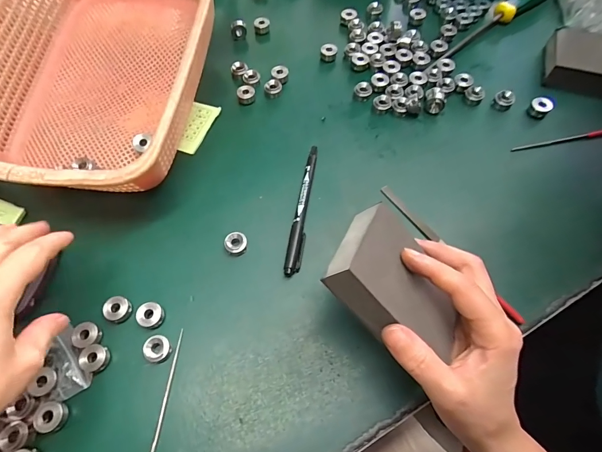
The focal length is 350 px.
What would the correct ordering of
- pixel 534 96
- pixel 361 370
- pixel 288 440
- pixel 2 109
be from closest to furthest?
pixel 288 440, pixel 361 370, pixel 2 109, pixel 534 96

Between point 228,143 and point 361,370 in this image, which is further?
point 228,143

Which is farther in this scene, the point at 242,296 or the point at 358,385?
the point at 242,296

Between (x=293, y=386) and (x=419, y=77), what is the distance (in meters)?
0.341

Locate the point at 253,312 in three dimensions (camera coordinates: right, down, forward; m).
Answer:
(-0.039, 0.072, 0.281)

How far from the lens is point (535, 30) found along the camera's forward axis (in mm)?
455

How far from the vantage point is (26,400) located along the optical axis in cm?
23.8

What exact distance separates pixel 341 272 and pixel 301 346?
0.334ft

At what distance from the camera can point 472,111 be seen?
0.393m

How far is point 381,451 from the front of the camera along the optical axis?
0.420 m

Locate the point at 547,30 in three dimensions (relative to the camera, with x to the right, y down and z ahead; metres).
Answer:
(0.296, -0.235, 0.449)

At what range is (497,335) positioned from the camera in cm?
20.5

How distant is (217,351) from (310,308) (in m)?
0.082

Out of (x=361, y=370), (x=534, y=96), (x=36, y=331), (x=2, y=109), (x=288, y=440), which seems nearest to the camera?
(x=36, y=331)

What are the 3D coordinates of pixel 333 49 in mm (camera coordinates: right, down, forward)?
(36, -205, 417)

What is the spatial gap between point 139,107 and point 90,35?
0.380 ft

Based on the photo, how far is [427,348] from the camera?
19.9 centimetres

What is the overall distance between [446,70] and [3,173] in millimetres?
440

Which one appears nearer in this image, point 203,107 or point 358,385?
point 358,385

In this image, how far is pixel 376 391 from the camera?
25.5 cm

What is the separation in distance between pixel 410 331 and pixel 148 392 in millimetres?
195

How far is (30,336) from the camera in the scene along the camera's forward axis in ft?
0.663

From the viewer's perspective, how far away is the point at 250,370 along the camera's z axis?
260mm
